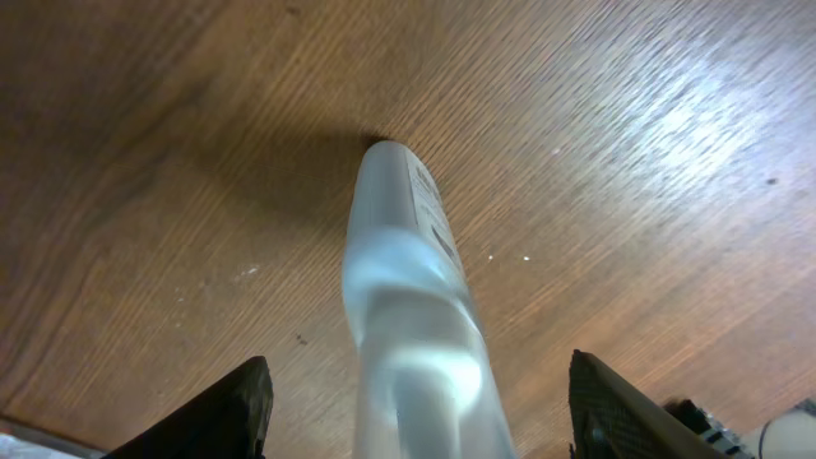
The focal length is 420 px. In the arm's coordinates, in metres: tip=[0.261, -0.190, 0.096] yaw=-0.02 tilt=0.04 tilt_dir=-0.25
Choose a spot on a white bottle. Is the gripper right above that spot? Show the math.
White bottle: pixel (403, 351)
Where the gripper would land: (395, 205)
Error right in the picture ≈ 0.000 m
Error up in the picture ≈ 0.012 m, ignoring height (the point only appears below the landing spot because of the viewpoint)
Picture right, in the arm's axes = (cos(yaw), sin(yaw)) = (cos(-0.02), sin(-0.02)) = (1.000, -0.020)
Picture up, in the arm's axes = (-sin(yaw), cos(yaw)) = (0.020, 1.000)
Move = error right · picture right + error up · picture up = 0.000 · (1.000, -0.020) + 0.012 · (0.020, 1.000) = (0.000, 0.012) m
Target = tip + move = (0.261, -0.190) + (0.000, 0.012) = (0.261, -0.178) m
Distance to move = √(0.000² + 0.012²) = 0.012 m
Lined up (within 0.02 m)? 0.012 < 0.02, so yes
